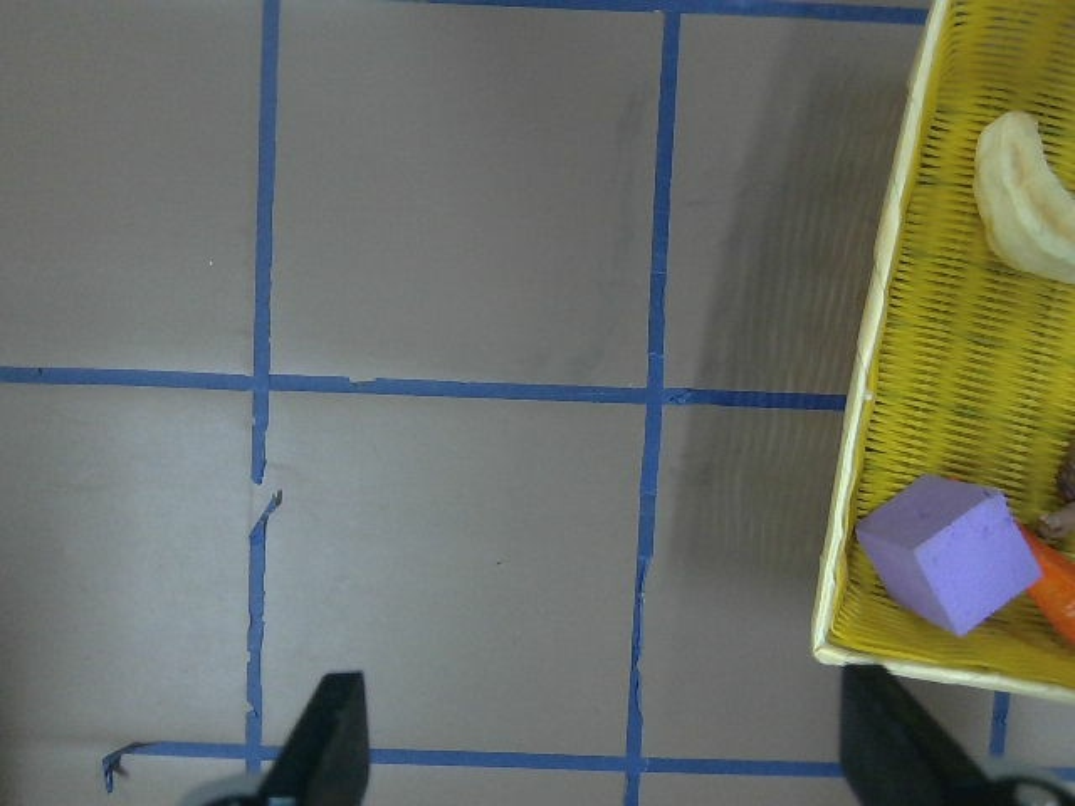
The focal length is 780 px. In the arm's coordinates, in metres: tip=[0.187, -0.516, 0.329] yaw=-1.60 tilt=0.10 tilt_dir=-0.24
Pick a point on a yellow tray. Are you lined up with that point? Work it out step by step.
Yellow tray: at (961, 393)
Going straight down, the gripper lands at: (554, 496)
Gap right in the image ≈ 0.253 m
Gap up in the image ≈ 0.058 m
Image right, in the arm's axes = (cos(yaw), sin(yaw)) = (cos(-1.60), sin(-1.60)) = (-0.029, -1.000)
Image up, in the arm's axes = (-sin(yaw), cos(yaw)) = (1.000, -0.029)
Move = gap right × image right + gap up × image up = 0.253 × (-0.029, -1.000) + 0.058 × (1.000, -0.029) = (0.051, -0.255) m
New position = tip + move = (0.187, -0.516) + (0.051, -0.255) = (0.238, -0.771) m
Length of the move = √(0.051² + (-0.255)²) = 0.260 m
Lined up (within 0.02 m)? 0.260 ≥ 0.02, so no
